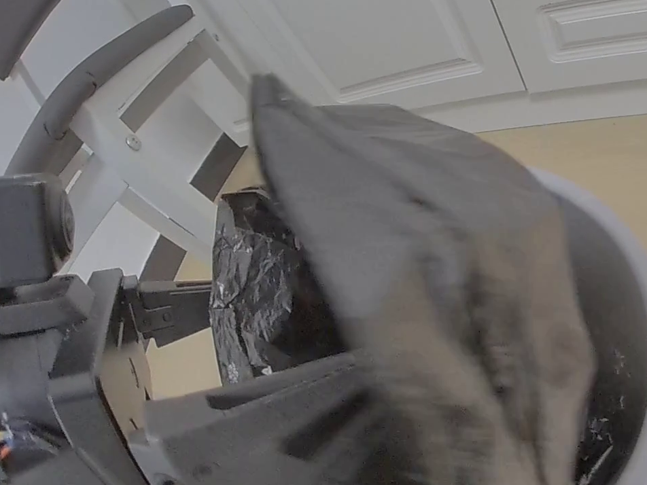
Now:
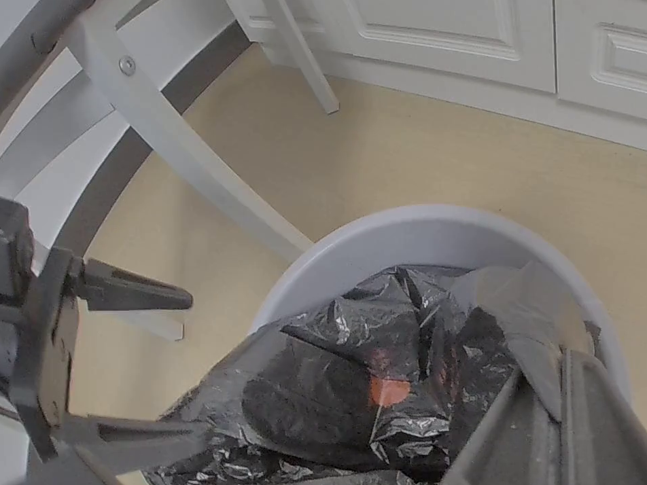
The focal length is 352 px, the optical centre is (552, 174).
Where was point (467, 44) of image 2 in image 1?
[432, 74]
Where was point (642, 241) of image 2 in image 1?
out of view
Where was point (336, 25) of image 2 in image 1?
[313, 101]
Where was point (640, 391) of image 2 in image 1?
out of view
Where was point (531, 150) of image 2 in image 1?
[522, 152]
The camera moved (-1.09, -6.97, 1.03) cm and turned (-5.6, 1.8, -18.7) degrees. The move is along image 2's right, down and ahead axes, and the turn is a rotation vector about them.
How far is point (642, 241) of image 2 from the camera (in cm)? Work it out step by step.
In image 1: out of view, so can't triangulate
Depth by eye: about 45.8 cm
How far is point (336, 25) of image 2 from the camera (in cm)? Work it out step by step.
In image 1: (313, 101)
Lens distortion: too large to triangulate
Depth by eye: about 53.3 cm
